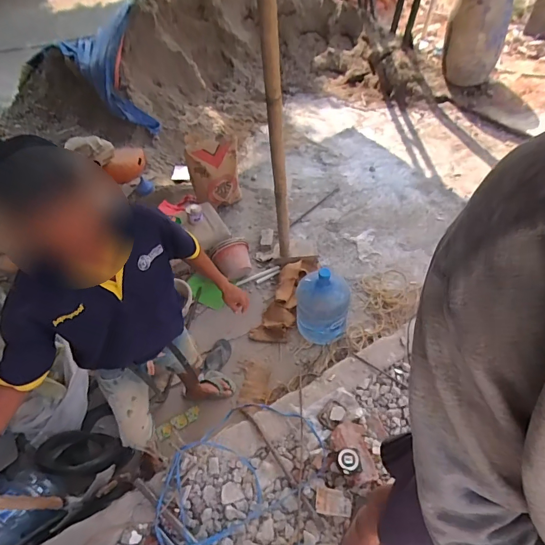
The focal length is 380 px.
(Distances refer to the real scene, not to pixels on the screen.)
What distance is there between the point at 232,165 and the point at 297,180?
568mm

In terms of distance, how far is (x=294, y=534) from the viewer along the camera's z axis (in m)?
1.100

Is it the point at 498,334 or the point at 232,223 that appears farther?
the point at 232,223

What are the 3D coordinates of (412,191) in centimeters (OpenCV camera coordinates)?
(93.1, -53.7, 251.9)

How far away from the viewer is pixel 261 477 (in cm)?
121.4

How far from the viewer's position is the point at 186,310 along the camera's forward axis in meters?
2.008

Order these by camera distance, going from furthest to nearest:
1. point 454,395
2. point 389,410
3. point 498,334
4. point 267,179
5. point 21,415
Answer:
point 267,179 > point 21,415 > point 389,410 > point 454,395 > point 498,334

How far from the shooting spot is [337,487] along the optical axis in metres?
1.152

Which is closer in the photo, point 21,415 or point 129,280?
point 129,280

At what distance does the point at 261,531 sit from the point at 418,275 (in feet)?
4.872

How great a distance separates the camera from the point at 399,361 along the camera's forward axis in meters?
1.393

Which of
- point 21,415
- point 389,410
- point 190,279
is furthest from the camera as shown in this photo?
point 190,279

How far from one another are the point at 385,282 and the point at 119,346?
4.924 ft

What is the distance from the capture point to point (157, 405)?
1.741 meters

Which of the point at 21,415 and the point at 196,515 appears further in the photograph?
the point at 21,415

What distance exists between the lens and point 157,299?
3.208ft

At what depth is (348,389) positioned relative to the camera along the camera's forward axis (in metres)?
1.358

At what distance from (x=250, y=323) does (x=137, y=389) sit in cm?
91.0

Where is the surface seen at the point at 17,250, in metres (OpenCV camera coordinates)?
(-0.536, -0.046, 0.795)

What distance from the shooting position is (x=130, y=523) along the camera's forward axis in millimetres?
1160

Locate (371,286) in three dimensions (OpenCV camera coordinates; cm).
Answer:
(54.1, 7.9, 207.2)

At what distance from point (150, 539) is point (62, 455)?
0.750 meters

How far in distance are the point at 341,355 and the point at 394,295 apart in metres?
0.444
